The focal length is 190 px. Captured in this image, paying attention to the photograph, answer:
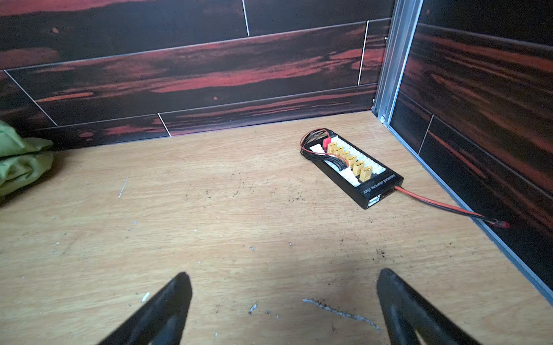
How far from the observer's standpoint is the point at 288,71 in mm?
401

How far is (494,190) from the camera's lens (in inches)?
9.54

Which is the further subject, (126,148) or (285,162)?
(126,148)

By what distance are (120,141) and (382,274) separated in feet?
1.93

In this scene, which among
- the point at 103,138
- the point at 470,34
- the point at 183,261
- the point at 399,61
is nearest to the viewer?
the point at 183,261

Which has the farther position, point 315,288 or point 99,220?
point 99,220

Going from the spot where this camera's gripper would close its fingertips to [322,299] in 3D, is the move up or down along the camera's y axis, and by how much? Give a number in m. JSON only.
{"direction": "down", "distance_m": 0.060}

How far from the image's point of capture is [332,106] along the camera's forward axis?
0.46 metres

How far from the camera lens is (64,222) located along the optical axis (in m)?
0.27

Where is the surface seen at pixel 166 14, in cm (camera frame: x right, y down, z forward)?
(-19.6, -24.6, 32.4)

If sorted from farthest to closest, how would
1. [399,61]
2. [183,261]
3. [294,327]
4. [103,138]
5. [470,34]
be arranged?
[103,138], [399,61], [470,34], [183,261], [294,327]

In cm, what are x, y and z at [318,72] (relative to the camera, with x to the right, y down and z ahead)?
(7.7, -19.5, 40.8)

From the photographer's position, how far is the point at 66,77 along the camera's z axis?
37.0 cm

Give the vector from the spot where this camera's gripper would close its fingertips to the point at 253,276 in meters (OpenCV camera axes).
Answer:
(-0.028, 0.050, 0.102)

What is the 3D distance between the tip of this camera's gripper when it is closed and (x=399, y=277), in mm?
52

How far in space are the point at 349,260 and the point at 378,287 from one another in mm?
123

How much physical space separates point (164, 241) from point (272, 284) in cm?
14.4

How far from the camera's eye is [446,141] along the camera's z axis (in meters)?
0.31

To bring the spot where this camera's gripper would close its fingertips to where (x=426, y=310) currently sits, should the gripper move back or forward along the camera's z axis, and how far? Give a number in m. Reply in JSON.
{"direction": "back", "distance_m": 0.033}

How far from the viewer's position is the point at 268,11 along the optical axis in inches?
13.26

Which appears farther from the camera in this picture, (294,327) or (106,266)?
(106,266)

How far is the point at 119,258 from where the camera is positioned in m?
0.22

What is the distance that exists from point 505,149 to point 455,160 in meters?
0.07

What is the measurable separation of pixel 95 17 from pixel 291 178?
16.06 inches

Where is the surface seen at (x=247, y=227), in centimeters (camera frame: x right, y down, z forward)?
(-4.3, 6.6, 23.9)

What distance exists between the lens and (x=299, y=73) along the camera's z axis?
0.41 meters

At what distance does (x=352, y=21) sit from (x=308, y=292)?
16.63 inches
